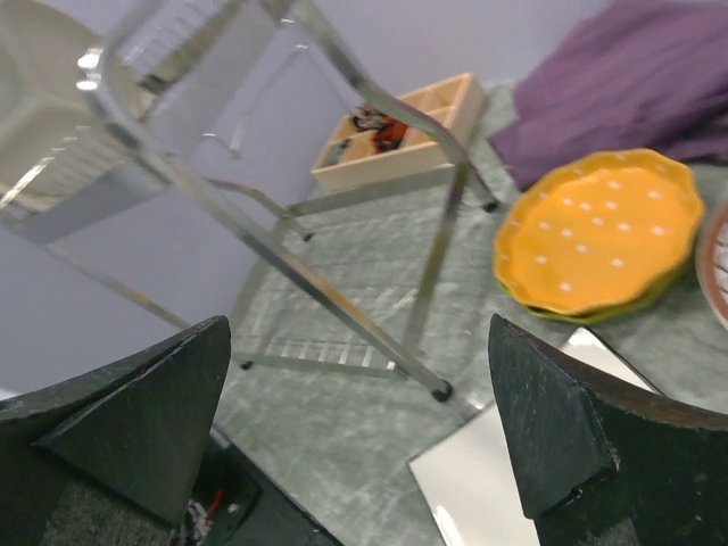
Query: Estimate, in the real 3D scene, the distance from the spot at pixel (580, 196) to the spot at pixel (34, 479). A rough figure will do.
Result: 0.51 m
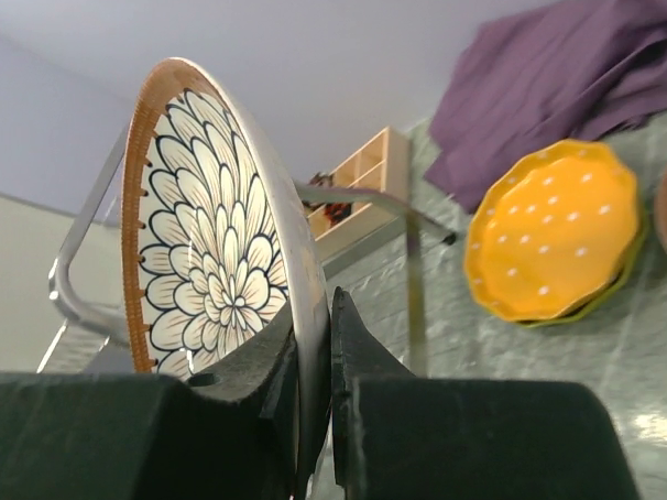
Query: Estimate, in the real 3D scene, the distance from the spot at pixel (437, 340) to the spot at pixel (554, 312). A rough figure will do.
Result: 0.18 m
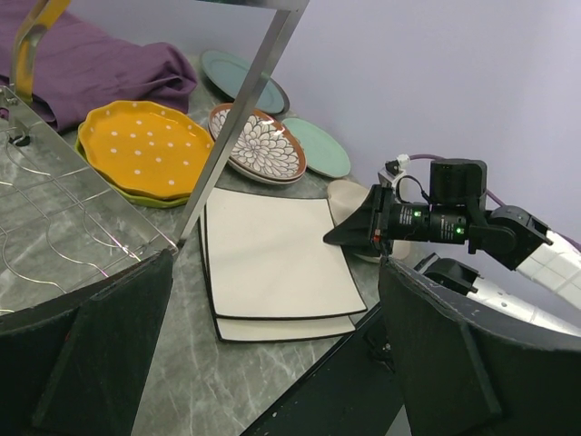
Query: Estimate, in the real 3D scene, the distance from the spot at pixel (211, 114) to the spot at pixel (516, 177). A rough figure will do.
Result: 0.60 m
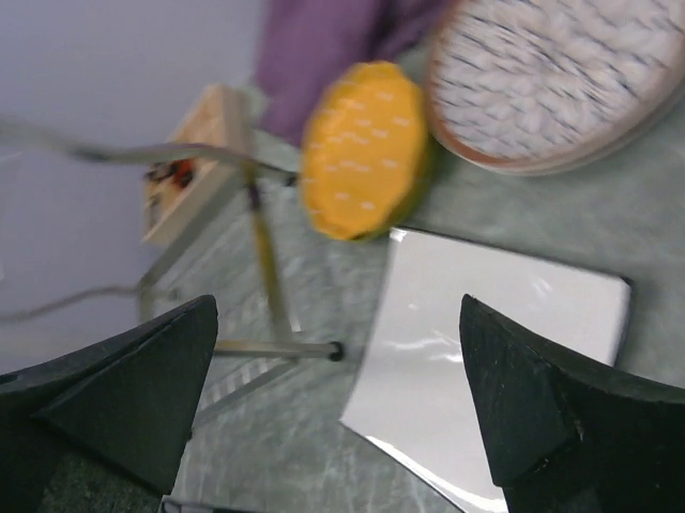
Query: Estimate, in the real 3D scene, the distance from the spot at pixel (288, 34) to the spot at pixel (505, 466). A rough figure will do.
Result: 0.63 m
